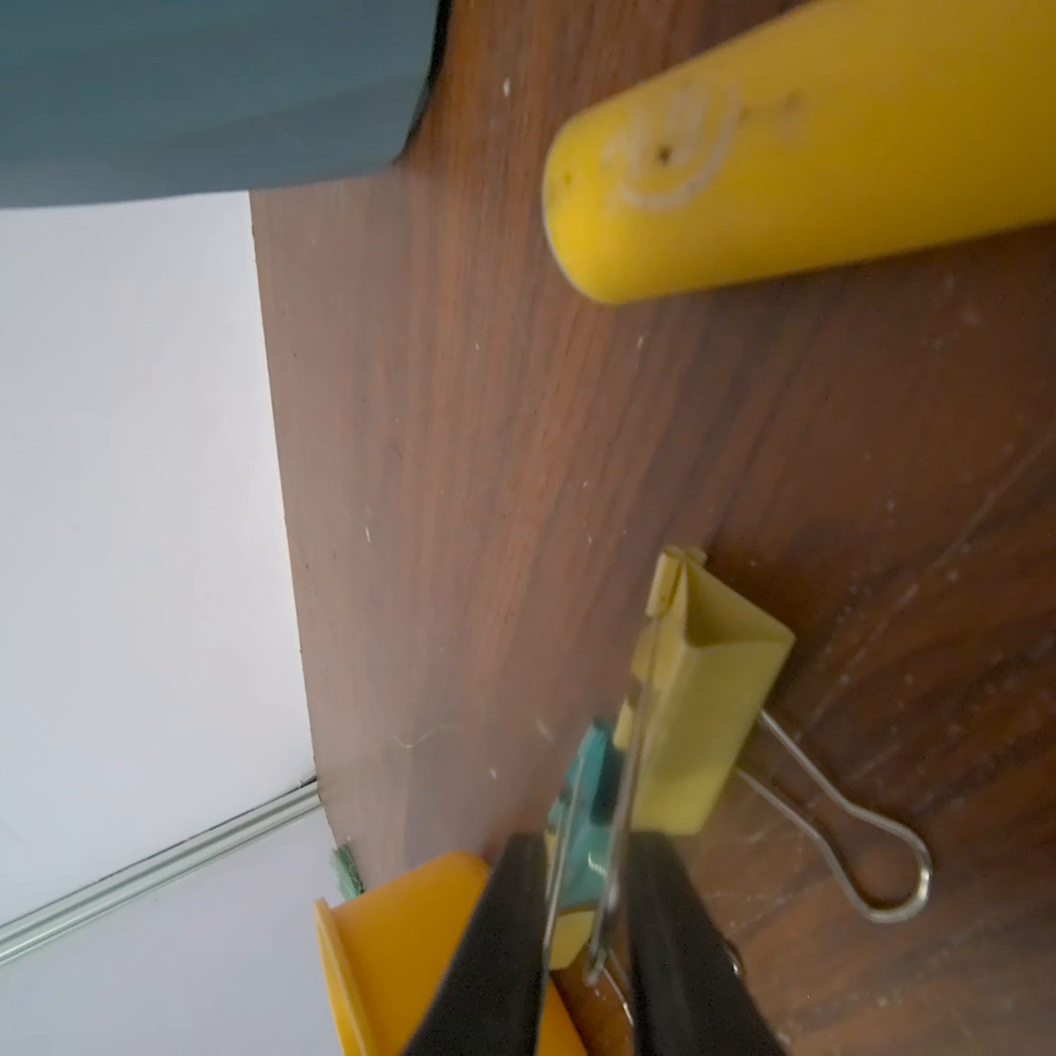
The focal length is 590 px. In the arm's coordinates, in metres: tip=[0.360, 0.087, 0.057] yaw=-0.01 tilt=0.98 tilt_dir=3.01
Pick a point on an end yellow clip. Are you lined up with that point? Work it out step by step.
End yellow clip: pixel (712, 705)
Going straight down, the gripper lands at: (687, 792)
Offset right in the picture ≈ 0.004 m
Offset up in the picture ≈ 0.020 m
Picture right, in the arm's axes = (cos(yaw), sin(yaw)) = (cos(-0.01), sin(-0.01)) = (1.000, -0.010)
Picture up, in the arm's axes = (-sin(yaw), cos(yaw)) = (0.010, 1.000)
Move = offset right * picture right + offset up * picture up = 0.004 * (1.000, -0.010) + 0.020 * (0.010, 1.000) = (0.004, 0.020) m
Target = tip + move = (0.360, 0.087) + (0.004, 0.020) = (0.364, 0.107) m
Distance to move = sqrt(0.004^2 + 0.020^2) = 0.02040 m
Lined up (within 0.02 m)? 0.02040 >= 0.02, so no
